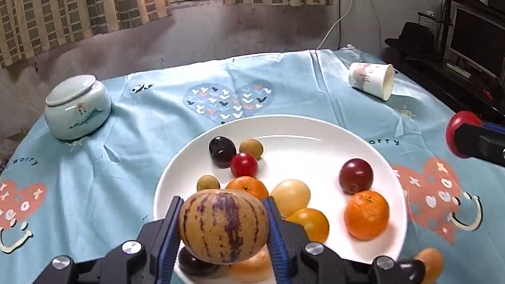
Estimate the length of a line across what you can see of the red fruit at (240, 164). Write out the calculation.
True size ≈ 2.9 cm
Edge pixels: (230, 165), (257, 164)
Size in the image = √((257 - 230)² + (165 - 164)²) = 27 px
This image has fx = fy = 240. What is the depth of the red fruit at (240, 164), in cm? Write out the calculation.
Depth = focal length · true size / size in the image = 240 · 2.9 / 27 = 25.8 cm
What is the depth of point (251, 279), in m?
0.167
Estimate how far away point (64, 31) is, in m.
0.801
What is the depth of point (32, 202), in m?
0.262
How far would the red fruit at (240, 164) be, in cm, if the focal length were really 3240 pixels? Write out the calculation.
Depth = focal length · true size / size in the image = 3240 · 2.9 / 27 = 348.0 cm
